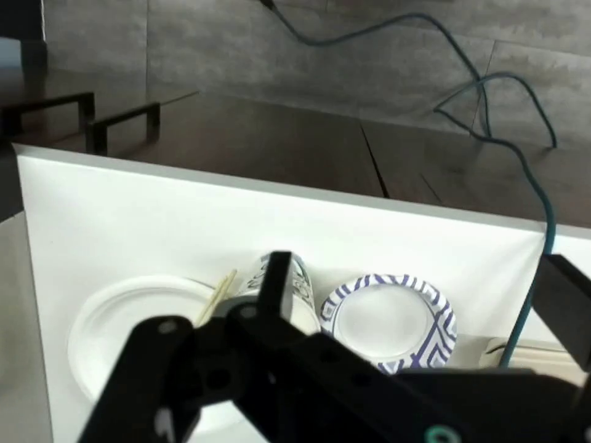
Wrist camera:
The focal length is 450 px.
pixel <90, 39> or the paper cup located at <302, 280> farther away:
Pixel <90, 39>
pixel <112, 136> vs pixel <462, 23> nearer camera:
Pixel <112, 136>
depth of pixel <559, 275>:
13.6 centimetres
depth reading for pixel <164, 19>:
130.0 centimetres
